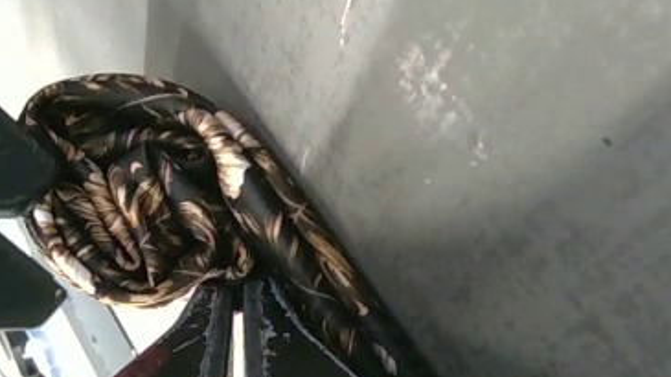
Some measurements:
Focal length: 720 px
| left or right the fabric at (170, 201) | left |
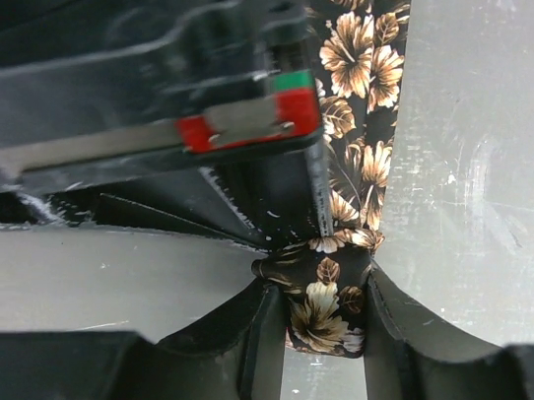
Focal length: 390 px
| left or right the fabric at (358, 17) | right |
